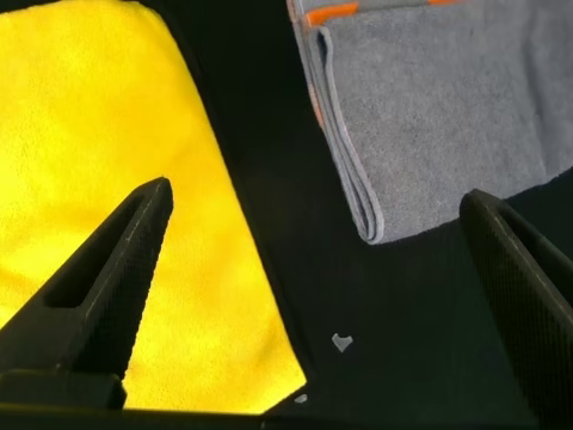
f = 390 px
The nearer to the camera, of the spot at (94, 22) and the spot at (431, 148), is the spot at (94, 22).
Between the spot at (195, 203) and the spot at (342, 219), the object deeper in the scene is the spot at (342, 219).
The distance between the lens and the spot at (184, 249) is 232 mm.
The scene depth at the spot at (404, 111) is 287 mm.
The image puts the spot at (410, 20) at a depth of 293 mm.
